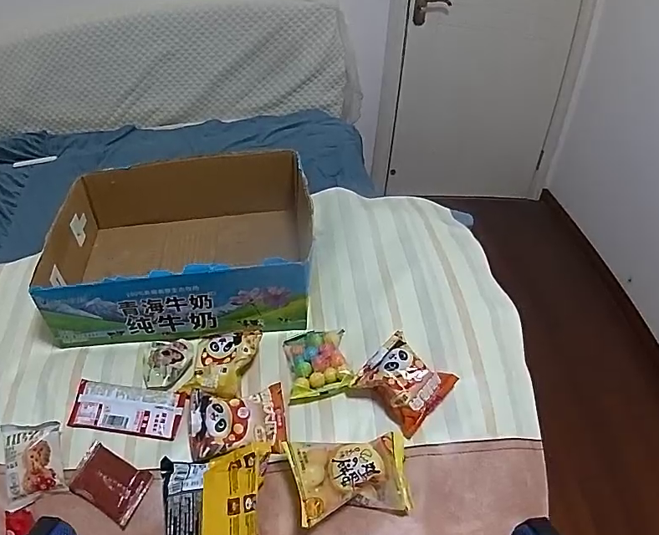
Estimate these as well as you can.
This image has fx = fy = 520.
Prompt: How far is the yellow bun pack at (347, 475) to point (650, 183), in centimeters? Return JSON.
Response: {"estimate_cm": 173.7}

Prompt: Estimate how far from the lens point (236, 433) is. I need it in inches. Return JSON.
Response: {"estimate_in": 19.6}

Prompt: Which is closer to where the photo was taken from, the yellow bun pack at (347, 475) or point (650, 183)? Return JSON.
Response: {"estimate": "yellow bun pack at (347, 475)"}

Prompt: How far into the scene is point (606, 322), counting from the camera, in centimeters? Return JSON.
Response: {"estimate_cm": 178.0}

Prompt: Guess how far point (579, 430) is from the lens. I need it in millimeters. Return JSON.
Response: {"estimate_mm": 1393}

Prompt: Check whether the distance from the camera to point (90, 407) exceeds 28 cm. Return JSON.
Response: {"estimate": true}

